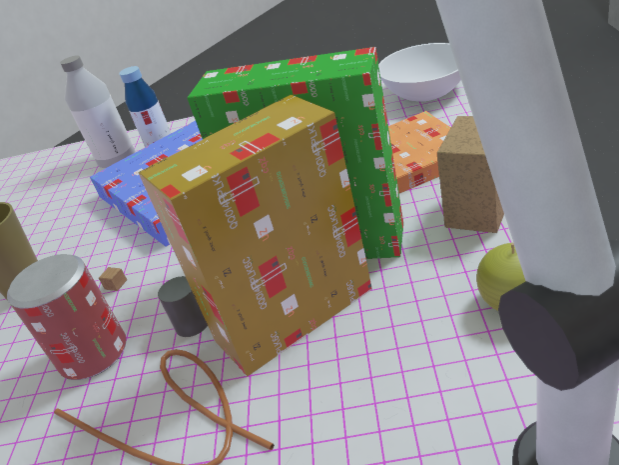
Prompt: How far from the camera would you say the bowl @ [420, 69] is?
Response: 38.9 inches

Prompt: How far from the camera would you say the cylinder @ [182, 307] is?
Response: 23.9 inches

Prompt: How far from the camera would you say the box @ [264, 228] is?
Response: 20.1 inches

